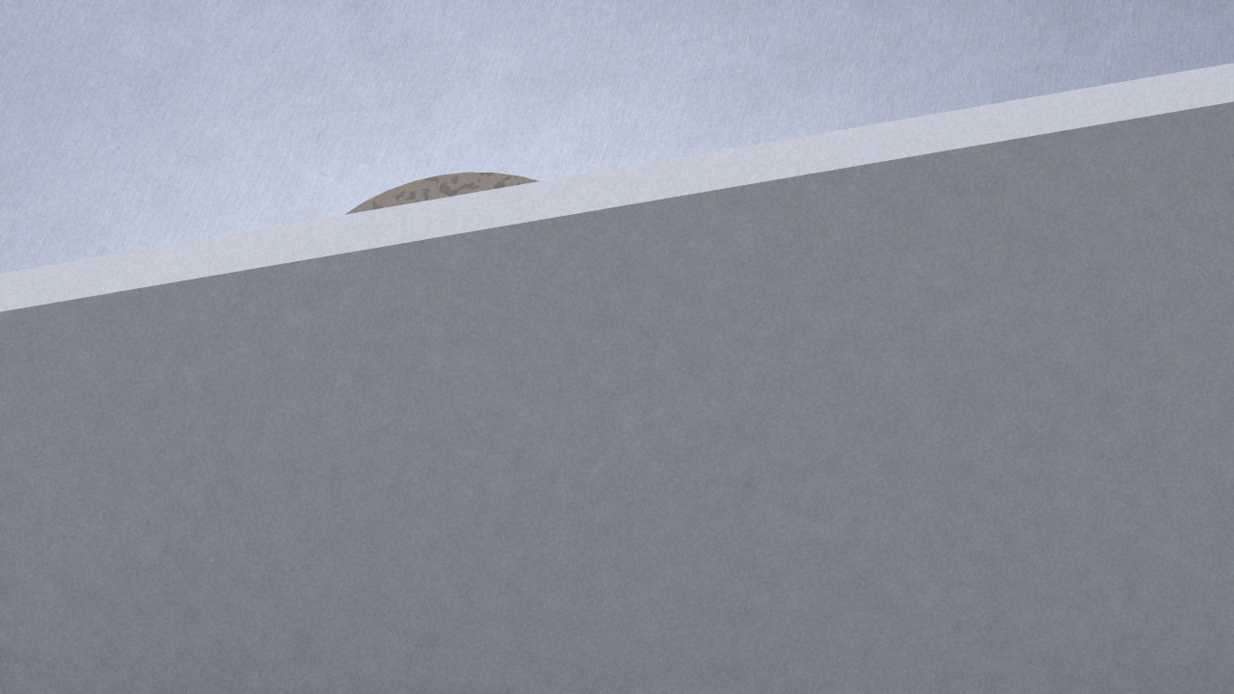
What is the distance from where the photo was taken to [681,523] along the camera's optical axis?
1.571ft

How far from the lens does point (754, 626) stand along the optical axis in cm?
50.1

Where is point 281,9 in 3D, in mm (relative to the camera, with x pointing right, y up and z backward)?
(-272, 275, -2217)

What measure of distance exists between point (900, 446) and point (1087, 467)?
0.04 metres

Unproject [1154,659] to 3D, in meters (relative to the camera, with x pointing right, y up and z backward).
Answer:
(0.103, -0.060, -0.520)

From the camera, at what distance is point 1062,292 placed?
1.470 ft

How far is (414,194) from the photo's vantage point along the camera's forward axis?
1.696ft

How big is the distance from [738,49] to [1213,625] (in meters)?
1.61

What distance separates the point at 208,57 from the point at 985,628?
5.731 ft

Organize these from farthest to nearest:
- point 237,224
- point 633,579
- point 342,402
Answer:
point 237,224 > point 633,579 > point 342,402

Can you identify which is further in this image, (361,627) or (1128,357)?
(361,627)

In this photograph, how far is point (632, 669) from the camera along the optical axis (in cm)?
50.6

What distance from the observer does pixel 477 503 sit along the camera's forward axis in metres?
0.47

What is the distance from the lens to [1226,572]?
503 mm

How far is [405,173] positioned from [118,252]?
0.729 feet

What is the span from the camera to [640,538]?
481 mm

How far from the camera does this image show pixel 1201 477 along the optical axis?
484mm

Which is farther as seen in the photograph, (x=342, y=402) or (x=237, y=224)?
(x=237, y=224)

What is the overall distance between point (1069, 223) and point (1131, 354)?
3.4 cm

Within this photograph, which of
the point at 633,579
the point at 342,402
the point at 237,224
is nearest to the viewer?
the point at 342,402

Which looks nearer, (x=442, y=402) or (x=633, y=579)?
(x=442, y=402)

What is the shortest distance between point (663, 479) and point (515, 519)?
27 millimetres

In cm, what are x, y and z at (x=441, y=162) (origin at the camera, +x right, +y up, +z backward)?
(-13.3, 13.9, -205.6)
